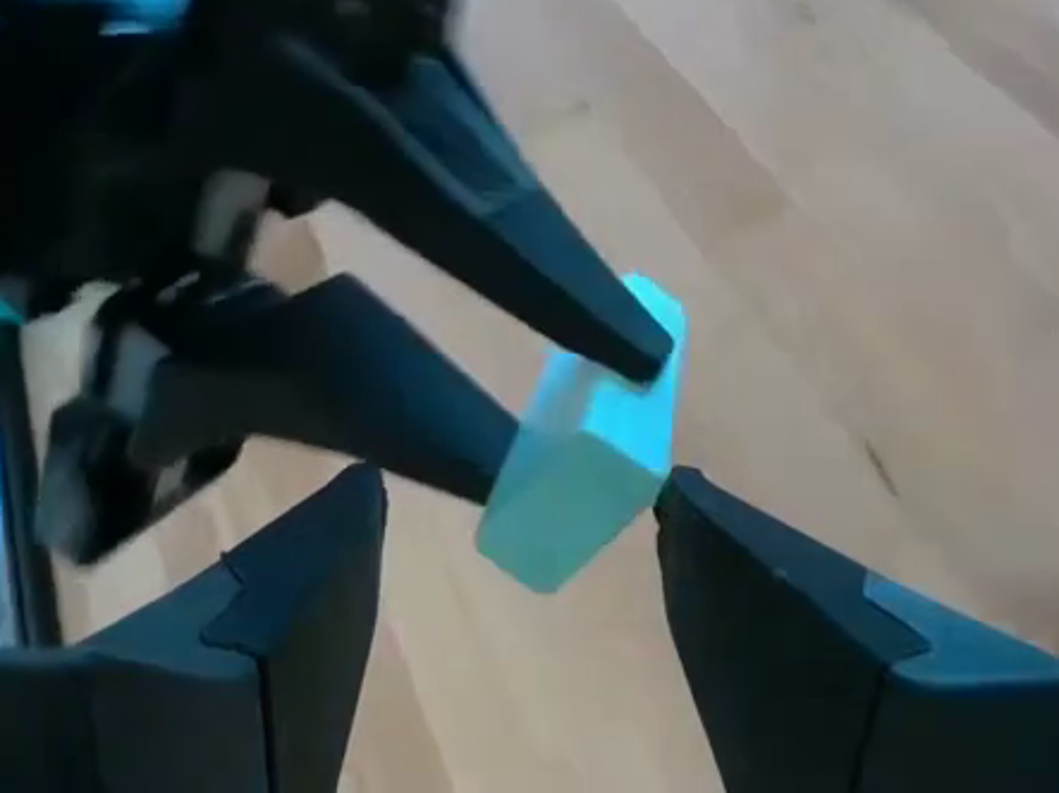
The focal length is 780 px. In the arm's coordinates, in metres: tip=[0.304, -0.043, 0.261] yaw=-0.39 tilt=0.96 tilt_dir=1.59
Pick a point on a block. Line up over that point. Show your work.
Block: pixel (582, 471)
Going straight down, the gripper lands at: (555, 529)
Offset right in the image ≈ 0.007 m
Offset up in the image ≈ 0.006 m
Image right, in the arm's axes = (cos(yaw), sin(yaw)) = (cos(-0.39), sin(-0.39)) = (0.925, -0.380)
Image up, in the arm's axes = (-sin(yaw), cos(yaw)) = (0.380, 0.925)
Move = offset right * image right + offset up * image up = 0.007 * (0.925, -0.380) + 0.006 * (0.380, 0.925) = (0.009, 0.003) m
Goal = tip + move = (0.304, -0.043) + (0.009, 0.003) = (0.313, -0.040) m
Length of the move = sqrt(0.009^2 + 0.003^2) = 0.009 m
Lined up before moving (within 0.02 m)? 0.009 < 0.02, so yes
